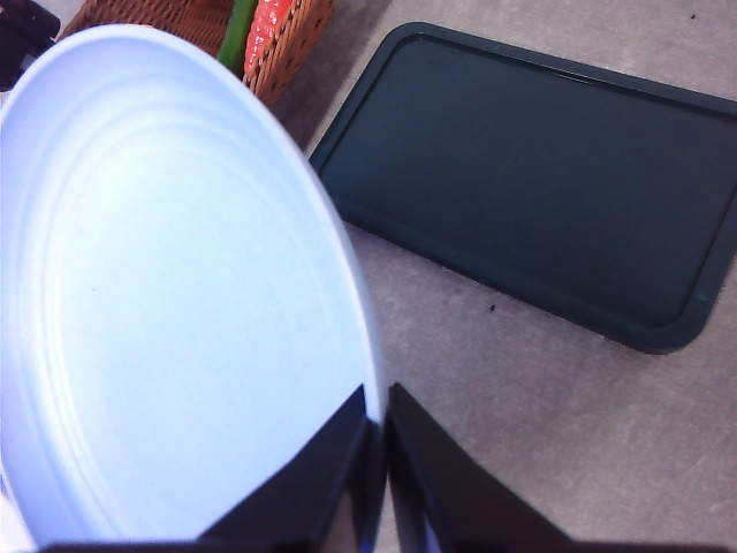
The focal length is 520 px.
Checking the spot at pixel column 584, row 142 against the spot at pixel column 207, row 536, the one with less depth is the spot at pixel column 207, row 536.
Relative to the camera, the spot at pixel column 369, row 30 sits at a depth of 16.3 inches.
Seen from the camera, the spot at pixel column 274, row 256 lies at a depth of 5.9 inches.
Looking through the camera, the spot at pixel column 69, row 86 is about 6.6 inches away.
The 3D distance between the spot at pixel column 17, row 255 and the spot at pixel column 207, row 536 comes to 7.4 inches.
